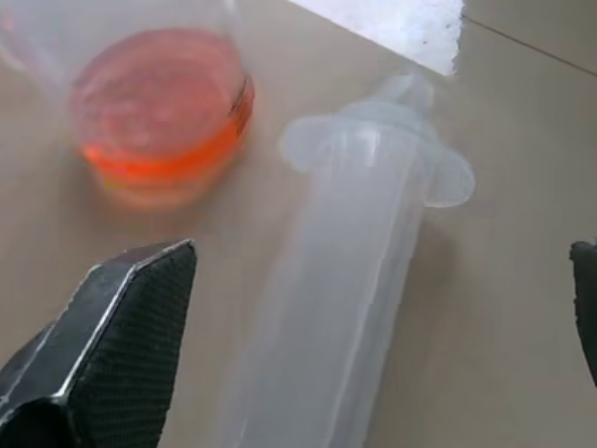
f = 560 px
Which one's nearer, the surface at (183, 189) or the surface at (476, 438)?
surface at (476, 438)

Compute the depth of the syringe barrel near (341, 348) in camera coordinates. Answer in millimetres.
153

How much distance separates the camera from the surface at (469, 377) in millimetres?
146

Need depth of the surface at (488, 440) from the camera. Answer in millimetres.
136

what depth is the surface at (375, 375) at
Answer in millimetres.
148

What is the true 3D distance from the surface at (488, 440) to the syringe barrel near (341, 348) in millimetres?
44

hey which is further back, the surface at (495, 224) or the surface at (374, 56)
surface at (374, 56)

